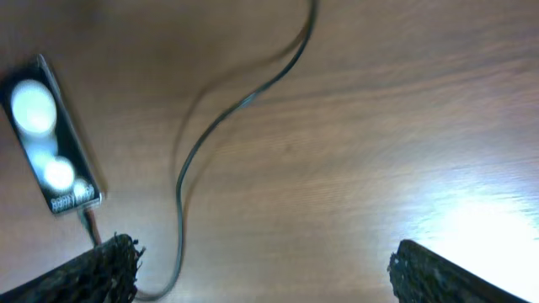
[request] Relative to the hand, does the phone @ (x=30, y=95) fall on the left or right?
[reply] Hmm, left.
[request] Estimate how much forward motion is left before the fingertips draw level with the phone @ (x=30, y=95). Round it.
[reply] It's 0.22 metres.
